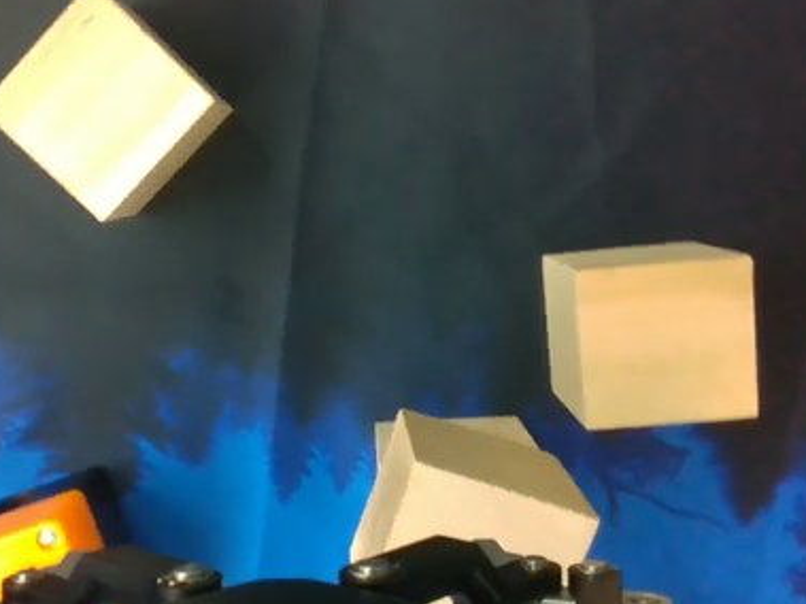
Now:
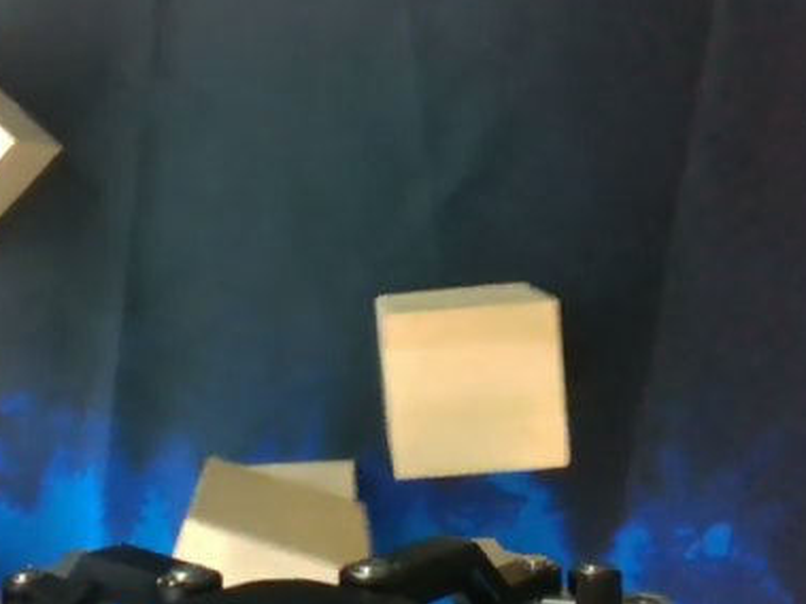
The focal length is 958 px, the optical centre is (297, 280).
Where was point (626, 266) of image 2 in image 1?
[793, 224]
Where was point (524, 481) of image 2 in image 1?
[688, 435]
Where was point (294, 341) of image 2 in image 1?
[460, 299]
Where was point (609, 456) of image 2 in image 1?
[775, 410]
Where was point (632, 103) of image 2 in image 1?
[804, 60]
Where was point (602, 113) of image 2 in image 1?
[774, 71]
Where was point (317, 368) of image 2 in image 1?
[482, 326]
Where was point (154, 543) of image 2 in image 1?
[319, 496]
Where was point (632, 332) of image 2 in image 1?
[798, 289]
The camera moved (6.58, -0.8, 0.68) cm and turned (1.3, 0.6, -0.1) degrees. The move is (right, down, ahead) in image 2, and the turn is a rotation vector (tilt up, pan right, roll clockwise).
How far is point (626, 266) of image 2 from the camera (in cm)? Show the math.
In image 1: (793, 224)
Lens distortion: small
Corrected for the turn = (793, 224) rotated by (-1.3, -0.6, 0.1) degrees = (780, 247)
Shift in x = 780 - 626 = 154 px
Pixels from centre = 780 - 297 = 483 px
Depth = (focal length × move right - pixels from centre × move ahead) / shift = (958 × 6.58 - 483 × 0.68) / 154 = (6303.64 - 328.44) / 154 = 5975.2 / 154 = 38.8 cm
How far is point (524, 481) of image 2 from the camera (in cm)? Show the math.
In image 1: (688, 435)
Lens distortion: small
Corrected for the turn = (688, 435) rotated by (-1.3, -0.6, 0.1) degrees = (678, 457)
Shift in x = 678 - 524 = 154 px
Pixels from centre = 678 - 297 = 381 px
Depth = (focal length × move right - pixels from centre × move ahead) / shift = (958 × 6.58 - 381 × 0.68) / 154 = (6303.64 - 259.08) / 154 = 6044.56 / 154 = 39.3 cm
